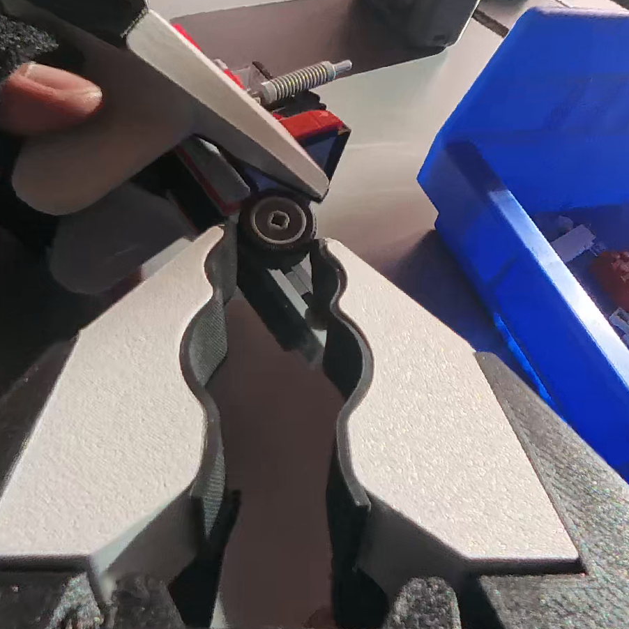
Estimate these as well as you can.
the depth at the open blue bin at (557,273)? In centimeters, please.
20
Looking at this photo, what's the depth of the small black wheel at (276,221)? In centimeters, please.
15
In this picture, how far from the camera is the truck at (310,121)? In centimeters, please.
17
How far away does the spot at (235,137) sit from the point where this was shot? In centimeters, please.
15
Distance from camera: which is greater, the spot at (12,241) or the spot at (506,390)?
spot at (12,241)
